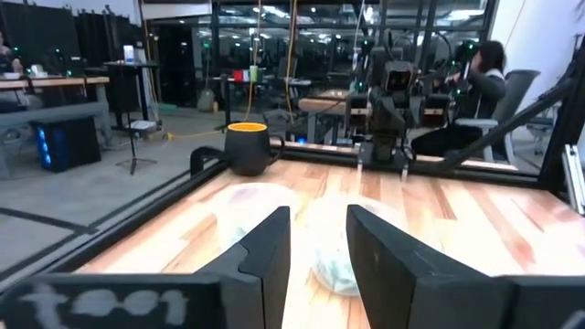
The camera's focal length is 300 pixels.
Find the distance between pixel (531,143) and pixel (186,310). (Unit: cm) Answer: About 411.6 cm
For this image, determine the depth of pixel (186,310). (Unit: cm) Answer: About 3.6 cm
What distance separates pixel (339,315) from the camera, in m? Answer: About 0.297 m
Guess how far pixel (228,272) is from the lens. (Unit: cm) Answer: About 6.0 cm
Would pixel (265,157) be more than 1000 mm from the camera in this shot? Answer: Nope
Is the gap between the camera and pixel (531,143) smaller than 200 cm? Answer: Nope
